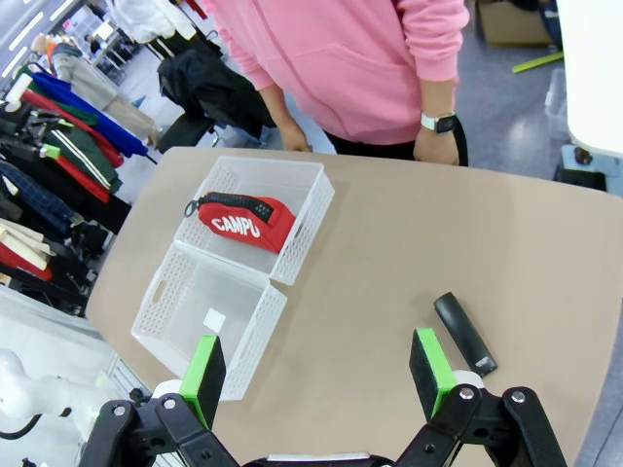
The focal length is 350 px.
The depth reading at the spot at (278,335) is 572 millimetres.
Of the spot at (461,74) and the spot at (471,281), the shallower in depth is the spot at (471,281).
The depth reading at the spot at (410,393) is 433 millimetres.
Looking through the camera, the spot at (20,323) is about 1450 millimetres away.
